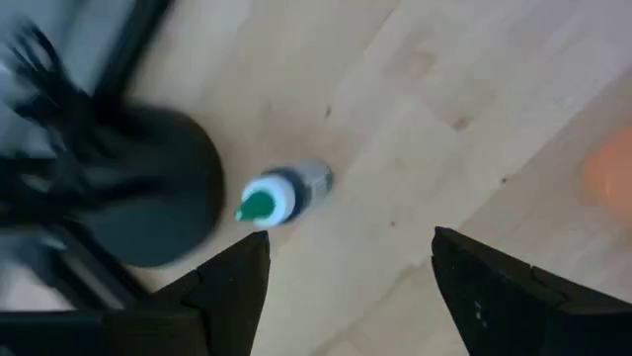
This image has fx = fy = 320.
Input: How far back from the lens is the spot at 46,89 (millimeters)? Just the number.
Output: 272
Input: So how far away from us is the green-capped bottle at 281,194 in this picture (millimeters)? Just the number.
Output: 169
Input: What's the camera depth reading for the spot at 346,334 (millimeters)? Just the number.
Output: 279
